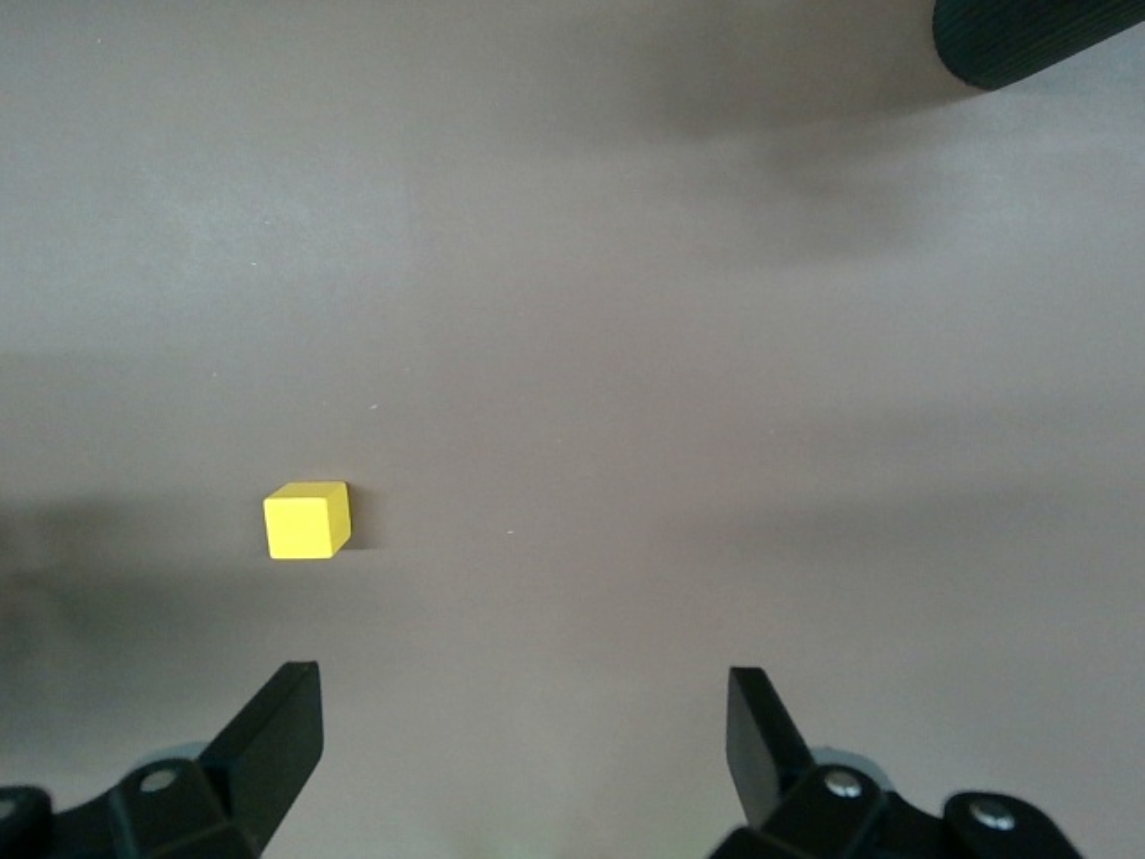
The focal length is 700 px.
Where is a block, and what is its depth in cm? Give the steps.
Location: (306, 521)
Edges: (265, 522), (351, 519)
Apparent size = sqrt((351 - 265)^2 + (522 - 519)^2) = 86 px
Physical size: about 6.5 cm
Depth = focal length * physical size / apparent size = 700 * 6.5 / 86 = 52.9 cm
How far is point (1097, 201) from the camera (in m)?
0.53
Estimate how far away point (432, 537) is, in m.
0.58
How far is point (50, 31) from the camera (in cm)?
50.7
